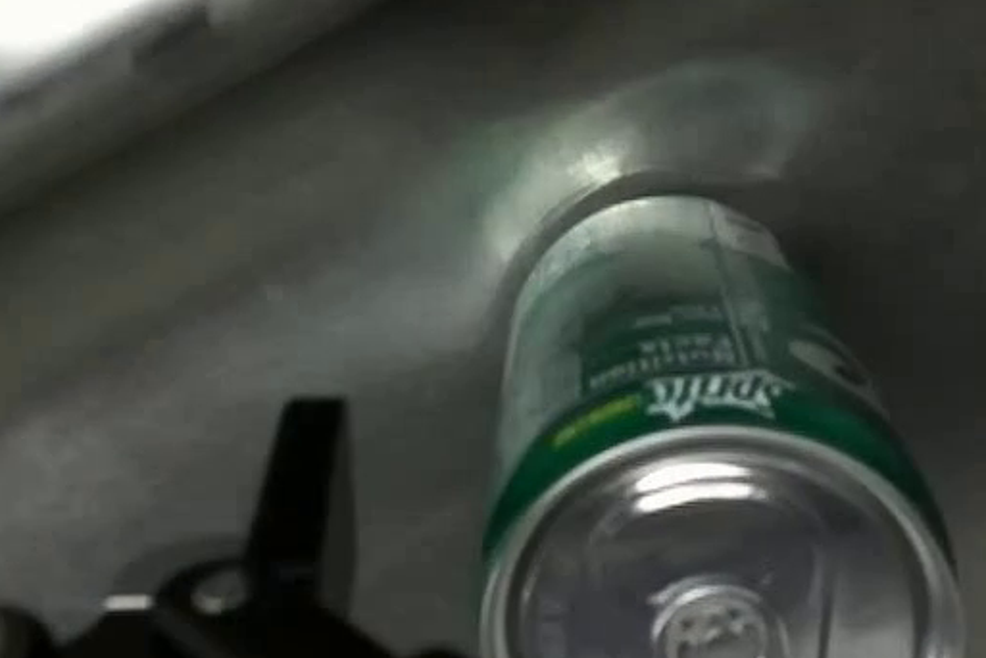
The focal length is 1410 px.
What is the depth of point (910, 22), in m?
0.225
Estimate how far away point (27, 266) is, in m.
0.243
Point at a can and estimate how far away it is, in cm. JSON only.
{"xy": [721, 610], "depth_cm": 16.2}
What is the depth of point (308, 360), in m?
0.247
